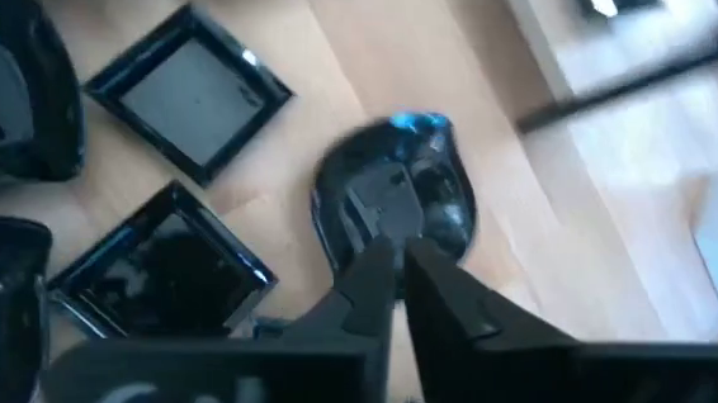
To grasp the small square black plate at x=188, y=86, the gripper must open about 0.06 m.
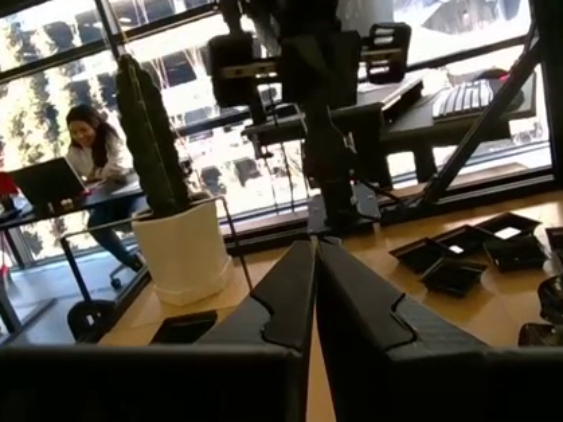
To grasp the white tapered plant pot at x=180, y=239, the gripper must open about 0.12 m.
